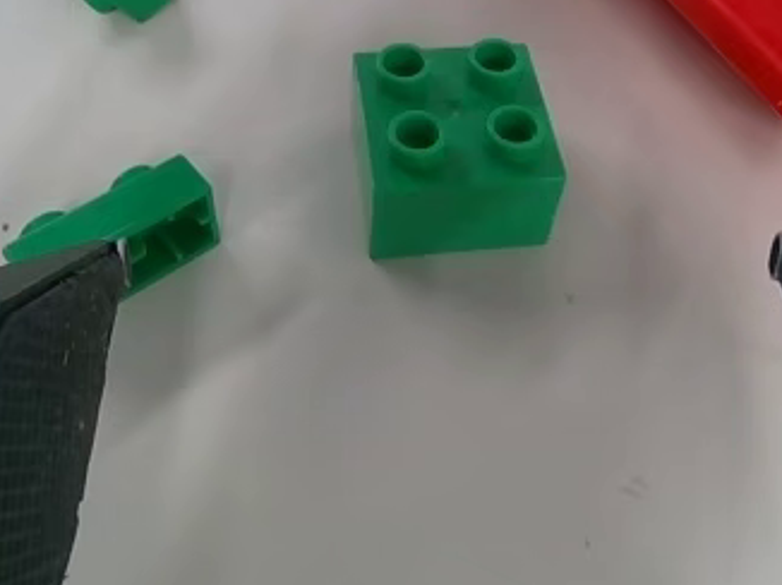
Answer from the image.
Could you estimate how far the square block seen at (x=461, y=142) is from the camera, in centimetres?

roughly 15.3 cm

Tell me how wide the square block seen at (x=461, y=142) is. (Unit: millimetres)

roughly 30 mm

